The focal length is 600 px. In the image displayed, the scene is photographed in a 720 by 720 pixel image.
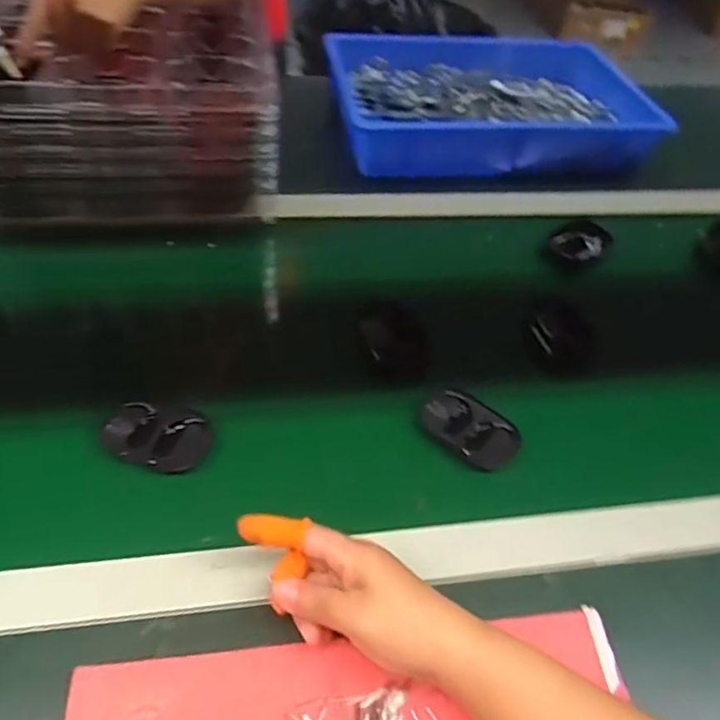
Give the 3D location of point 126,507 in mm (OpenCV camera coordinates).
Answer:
(-242, 152, 623)

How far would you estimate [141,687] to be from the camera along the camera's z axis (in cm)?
36.4

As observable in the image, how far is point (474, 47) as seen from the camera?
927 mm

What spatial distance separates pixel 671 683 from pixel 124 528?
504mm

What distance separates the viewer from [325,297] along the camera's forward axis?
2.532ft

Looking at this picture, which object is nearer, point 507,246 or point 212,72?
point 212,72

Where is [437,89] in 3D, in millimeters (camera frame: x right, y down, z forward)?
(116, -404, 899)

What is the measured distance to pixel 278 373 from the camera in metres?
0.814

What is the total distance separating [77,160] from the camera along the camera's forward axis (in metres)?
0.590

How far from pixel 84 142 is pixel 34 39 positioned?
11.3cm

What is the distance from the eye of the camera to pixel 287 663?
384 millimetres

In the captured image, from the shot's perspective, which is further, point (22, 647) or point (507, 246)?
point (507, 246)

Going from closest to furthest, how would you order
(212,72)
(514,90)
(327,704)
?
(327,704)
(212,72)
(514,90)

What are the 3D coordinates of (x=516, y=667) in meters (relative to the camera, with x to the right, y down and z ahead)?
(0.088, 0.174, 0.340)

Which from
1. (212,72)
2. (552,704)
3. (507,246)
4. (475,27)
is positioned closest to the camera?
(552,704)

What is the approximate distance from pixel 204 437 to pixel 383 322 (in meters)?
0.196

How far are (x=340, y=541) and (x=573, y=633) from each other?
0.183 metres

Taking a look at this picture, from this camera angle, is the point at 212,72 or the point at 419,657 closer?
the point at 419,657

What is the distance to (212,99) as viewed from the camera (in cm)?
62.6

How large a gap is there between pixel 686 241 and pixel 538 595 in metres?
0.521

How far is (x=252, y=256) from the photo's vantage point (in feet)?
2.493

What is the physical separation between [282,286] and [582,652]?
1.747 feet

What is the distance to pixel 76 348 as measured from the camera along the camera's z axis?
2.515ft
